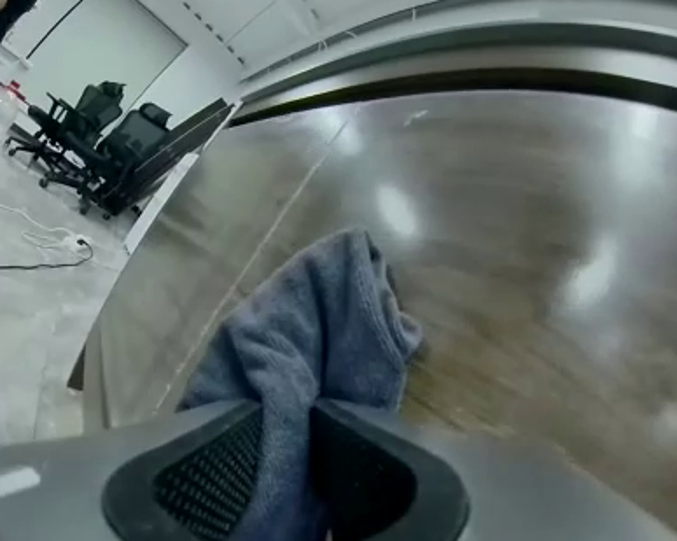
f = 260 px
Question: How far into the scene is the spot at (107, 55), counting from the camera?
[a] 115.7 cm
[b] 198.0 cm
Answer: b

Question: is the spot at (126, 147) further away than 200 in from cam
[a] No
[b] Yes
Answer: a

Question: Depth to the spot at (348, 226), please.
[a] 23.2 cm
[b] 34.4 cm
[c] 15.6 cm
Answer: c

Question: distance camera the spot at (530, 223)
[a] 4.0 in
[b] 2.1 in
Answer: a

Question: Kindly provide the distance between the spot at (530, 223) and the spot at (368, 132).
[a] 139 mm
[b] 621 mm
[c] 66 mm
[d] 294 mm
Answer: a

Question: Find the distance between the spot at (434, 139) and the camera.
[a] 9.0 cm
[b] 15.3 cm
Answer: b

